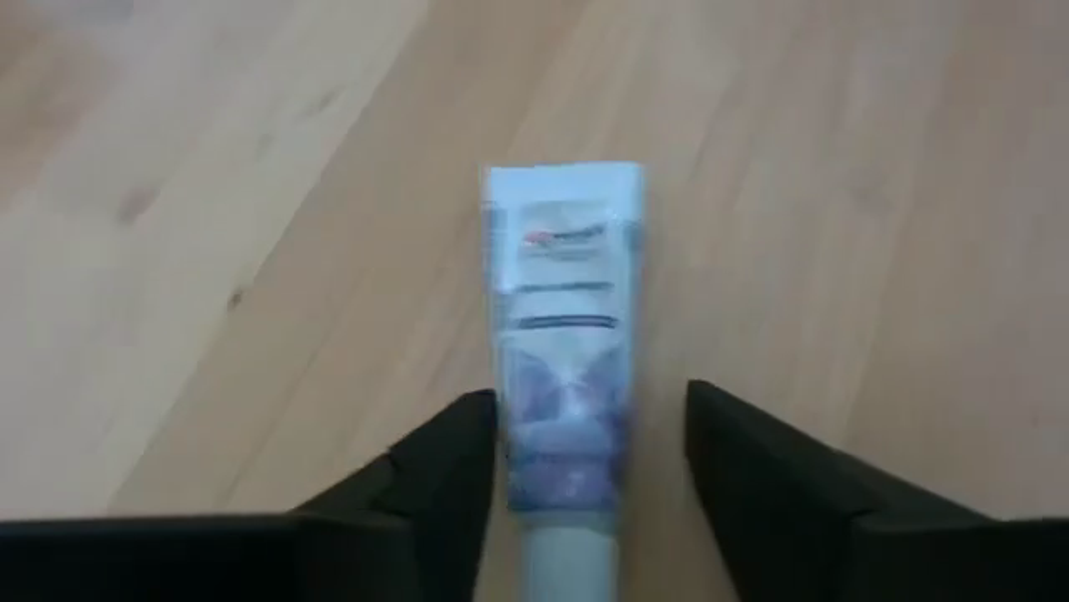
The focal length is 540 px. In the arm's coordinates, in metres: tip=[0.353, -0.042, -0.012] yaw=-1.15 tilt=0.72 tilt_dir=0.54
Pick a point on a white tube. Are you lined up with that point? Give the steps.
White tube: pixel (562, 318)
Spot straight below the gripper: (589, 401)
Gap right in the picture ≈ -0.004 m
Gap up in the picture ≈ 0.011 m
Picture right, in the arm's axes = (cos(yaw), sin(yaw)) = (cos(-1.15), sin(-1.15)) = (0.408, -0.913)
Picture up, in the arm's axes = (-sin(yaw), cos(yaw)) = (0.913, 0.408)
Move = gap right × picture right + gap up × picture up = -0.004 × (0.408, -0.913) + 0.011 × (0.913, 0.408) = (0.008, 0.008) m
New position = tip + move = (0.353, -0.042) + (0.008, 0.008) = (0.361, -0.034) m
Length of the move = √(0.008² + 0.008²) = 0.011 m
Lined up (within 0.02 m)? 0.011 < 0.02, so yes
